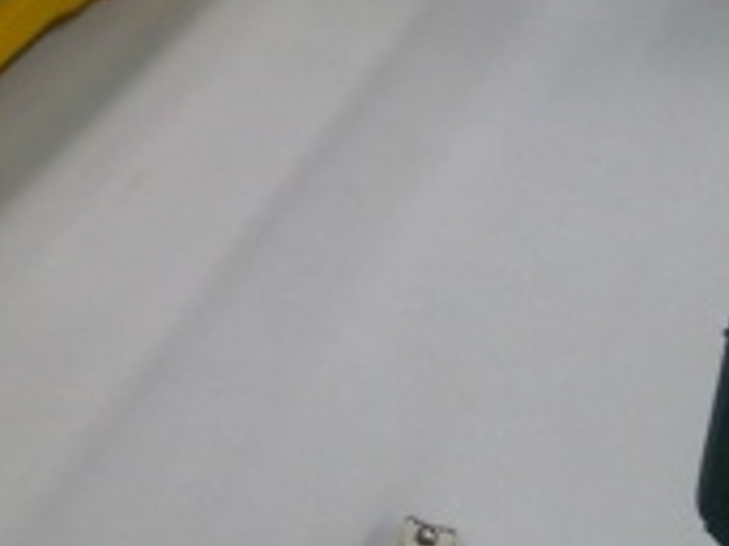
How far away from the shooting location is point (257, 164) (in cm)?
29.7

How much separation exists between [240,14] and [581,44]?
0.121 metres

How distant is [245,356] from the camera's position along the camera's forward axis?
0.248 meters

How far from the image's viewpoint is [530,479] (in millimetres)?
228

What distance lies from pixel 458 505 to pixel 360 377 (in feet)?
0.136

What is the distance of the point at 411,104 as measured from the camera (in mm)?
316

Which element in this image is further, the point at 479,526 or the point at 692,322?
the point at 692,322

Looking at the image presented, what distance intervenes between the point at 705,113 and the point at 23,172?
21.7 cm

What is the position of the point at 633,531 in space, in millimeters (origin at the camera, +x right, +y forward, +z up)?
(58, 221, -58)

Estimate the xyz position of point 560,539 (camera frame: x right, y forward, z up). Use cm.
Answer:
(4.2, 21.8, -6.0)

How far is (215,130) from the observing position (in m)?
0.308

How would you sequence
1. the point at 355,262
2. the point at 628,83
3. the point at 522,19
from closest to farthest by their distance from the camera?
1. the point at 355,262
2. the point at 628,83
3. the point at 522,19

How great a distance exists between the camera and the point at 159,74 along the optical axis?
12.93 inches

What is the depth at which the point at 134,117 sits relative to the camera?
0.312 metres

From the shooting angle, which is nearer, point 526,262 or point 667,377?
point 667,377

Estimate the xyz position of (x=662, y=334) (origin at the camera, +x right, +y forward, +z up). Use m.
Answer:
(0.074, 0.257, -0.016)

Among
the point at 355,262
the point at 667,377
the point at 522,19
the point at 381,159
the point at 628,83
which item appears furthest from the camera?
the point at 522,19

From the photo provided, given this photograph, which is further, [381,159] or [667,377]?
[381,159]

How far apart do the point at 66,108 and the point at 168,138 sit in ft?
0.139

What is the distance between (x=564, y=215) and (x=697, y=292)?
0.041 meters

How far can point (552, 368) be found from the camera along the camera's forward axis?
0.816ft

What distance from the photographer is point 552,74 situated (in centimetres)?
32.7

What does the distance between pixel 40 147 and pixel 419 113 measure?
127 mm
